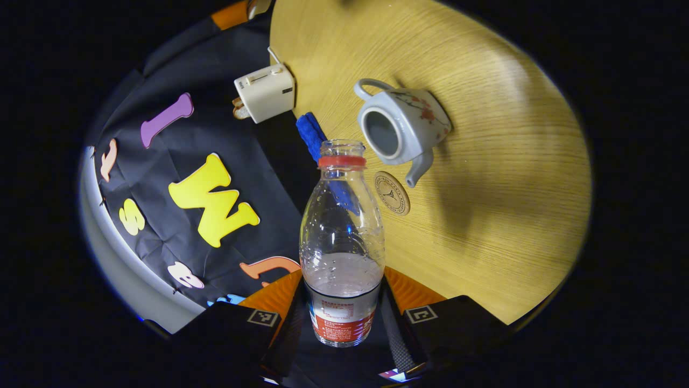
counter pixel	<484, 226>
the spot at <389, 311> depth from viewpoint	7.6cm
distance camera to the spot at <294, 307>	8.0cm
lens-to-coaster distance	30.4cm
